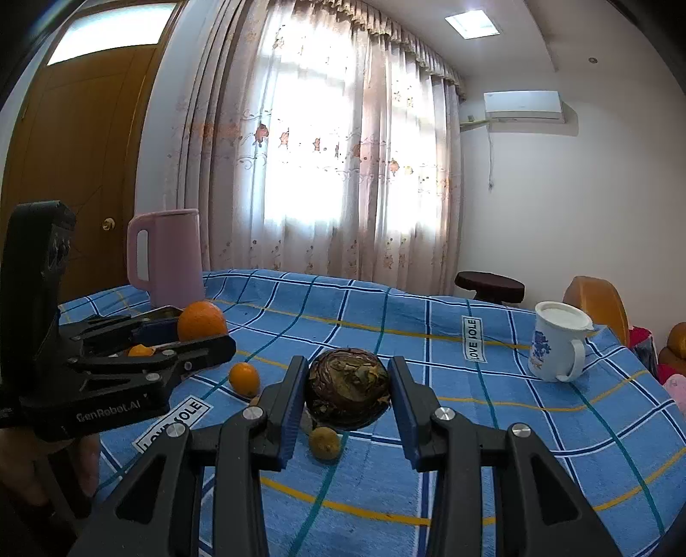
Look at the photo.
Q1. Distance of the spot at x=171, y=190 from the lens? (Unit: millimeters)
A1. 852 millimeters

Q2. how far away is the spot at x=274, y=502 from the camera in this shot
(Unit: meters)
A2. 0.139 meters

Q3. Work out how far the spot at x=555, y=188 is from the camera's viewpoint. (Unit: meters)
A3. 1.617 meters

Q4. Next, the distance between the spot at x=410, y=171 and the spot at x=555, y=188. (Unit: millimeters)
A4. 1356 millimeters

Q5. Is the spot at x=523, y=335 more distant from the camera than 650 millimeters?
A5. No

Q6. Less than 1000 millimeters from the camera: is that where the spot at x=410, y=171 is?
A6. No

